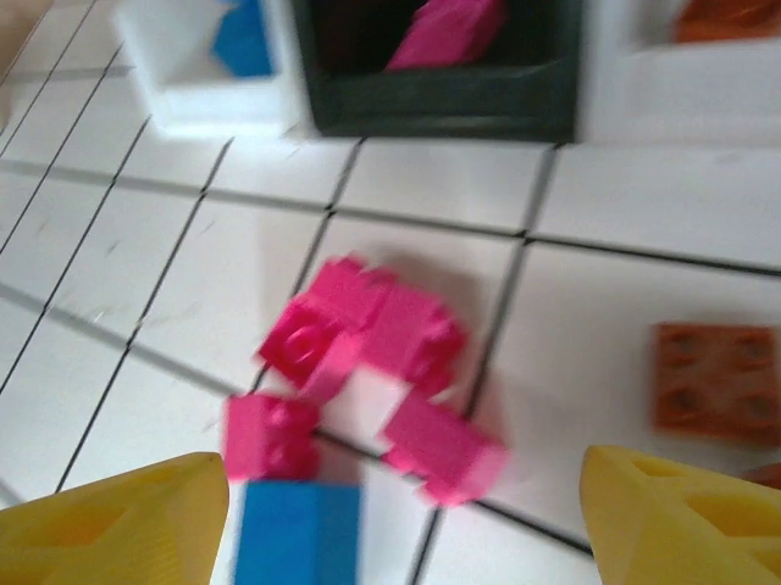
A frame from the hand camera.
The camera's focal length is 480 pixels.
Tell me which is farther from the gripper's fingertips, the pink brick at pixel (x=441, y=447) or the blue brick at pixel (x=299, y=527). The blue brick.
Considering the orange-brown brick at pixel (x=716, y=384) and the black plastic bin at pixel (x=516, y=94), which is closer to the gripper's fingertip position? The orange-brown brick.
